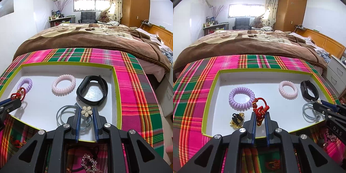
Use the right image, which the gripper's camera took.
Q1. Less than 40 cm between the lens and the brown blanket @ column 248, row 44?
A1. No

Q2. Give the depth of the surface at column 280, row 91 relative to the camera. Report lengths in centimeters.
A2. 18.7 cm

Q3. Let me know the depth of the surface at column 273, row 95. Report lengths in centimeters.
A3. 18.1 cm

